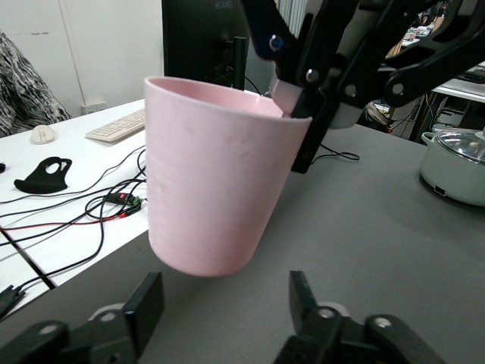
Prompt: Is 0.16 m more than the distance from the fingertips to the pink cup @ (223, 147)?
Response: Yep.

